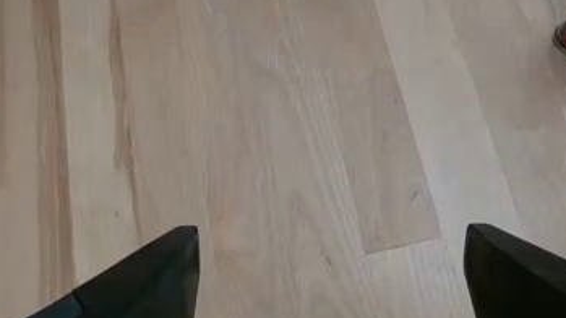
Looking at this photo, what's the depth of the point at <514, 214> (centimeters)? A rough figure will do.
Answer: about 32 centimeters
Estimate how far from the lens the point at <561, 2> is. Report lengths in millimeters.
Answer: about 351 millimeters
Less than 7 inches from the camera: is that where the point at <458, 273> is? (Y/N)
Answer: N
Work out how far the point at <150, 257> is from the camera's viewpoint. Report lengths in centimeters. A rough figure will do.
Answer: about 9 centimeters
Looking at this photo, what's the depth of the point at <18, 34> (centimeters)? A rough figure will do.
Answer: about 40 centimeters
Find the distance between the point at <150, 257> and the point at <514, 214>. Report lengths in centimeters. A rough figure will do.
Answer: about 28 centimeters
